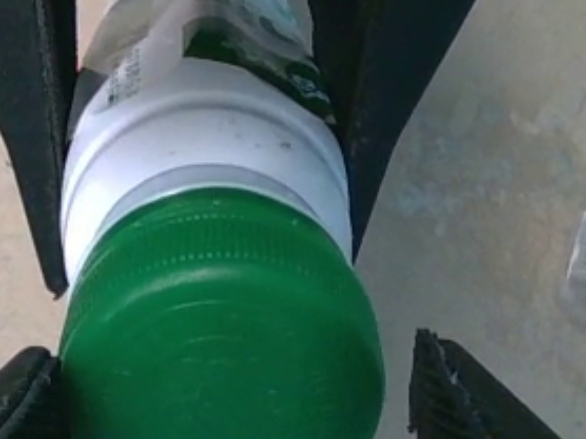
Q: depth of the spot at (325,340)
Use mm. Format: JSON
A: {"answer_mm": 99}
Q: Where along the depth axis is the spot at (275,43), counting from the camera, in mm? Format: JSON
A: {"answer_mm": 159}
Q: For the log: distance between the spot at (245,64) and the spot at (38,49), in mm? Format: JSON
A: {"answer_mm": 36}
